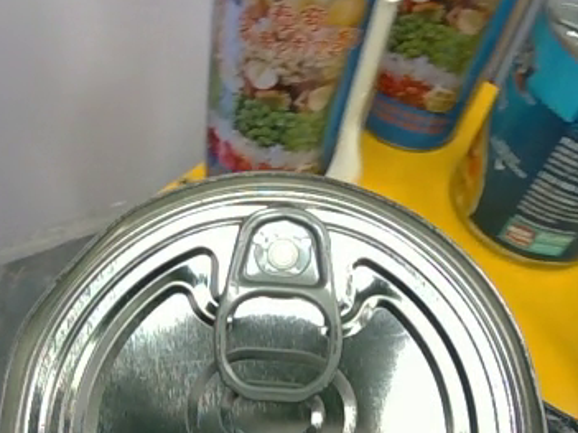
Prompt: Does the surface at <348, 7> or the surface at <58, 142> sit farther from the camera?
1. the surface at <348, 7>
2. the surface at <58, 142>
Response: 2

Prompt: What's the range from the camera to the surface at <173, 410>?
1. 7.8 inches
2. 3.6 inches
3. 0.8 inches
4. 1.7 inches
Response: 2

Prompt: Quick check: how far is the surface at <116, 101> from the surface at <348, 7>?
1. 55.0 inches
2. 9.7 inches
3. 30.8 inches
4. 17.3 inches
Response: 4

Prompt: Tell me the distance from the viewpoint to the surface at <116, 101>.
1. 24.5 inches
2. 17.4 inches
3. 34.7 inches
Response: 1

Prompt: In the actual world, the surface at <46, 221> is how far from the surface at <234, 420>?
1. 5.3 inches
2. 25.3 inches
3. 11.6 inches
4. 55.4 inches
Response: 2

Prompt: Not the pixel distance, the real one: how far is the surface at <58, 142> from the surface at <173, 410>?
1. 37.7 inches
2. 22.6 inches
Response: 2

